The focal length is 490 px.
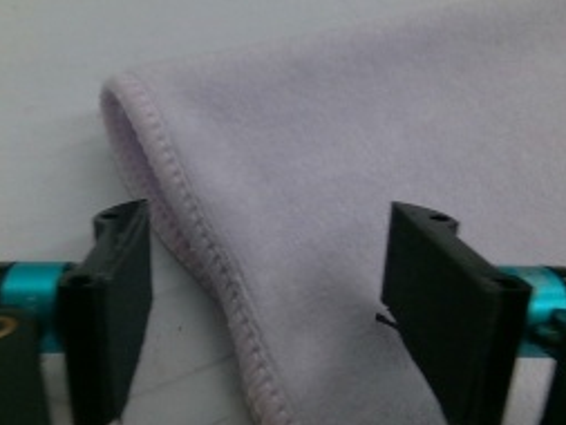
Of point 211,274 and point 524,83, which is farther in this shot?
point 524,83

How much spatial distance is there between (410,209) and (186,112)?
5.3cm

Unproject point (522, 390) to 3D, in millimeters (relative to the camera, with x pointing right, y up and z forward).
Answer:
(47, -35, 102)

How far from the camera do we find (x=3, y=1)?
0.14m

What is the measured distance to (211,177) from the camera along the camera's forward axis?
102 mm

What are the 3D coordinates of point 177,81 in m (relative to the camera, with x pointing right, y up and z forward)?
(-0.025, 0.031, 0.113)

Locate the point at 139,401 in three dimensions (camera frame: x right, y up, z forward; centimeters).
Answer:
(-2.8, -3.8, 9.3)

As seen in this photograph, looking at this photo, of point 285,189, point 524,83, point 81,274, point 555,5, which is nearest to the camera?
point 81,274

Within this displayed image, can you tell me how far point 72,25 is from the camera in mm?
144

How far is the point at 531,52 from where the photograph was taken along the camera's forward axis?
202 mm

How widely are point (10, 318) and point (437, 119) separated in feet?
0.47

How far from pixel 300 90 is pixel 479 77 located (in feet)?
0.27

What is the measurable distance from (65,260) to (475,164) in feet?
0.40

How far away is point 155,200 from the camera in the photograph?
98 mm

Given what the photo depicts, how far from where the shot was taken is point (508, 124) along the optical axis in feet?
0.57

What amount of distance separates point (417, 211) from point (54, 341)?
0.07m

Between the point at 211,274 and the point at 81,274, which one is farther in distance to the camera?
the point at 211,274

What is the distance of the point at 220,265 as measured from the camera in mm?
94

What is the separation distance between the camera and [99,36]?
14.4 cm

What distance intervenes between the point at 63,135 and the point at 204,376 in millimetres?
72

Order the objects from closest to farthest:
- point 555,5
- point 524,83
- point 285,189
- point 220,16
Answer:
1. point 285,189
2. point 220,16
3. point 524,83
4. point 555,5

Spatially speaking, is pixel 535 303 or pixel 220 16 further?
pixel 220 16

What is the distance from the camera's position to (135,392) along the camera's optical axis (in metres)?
0.09
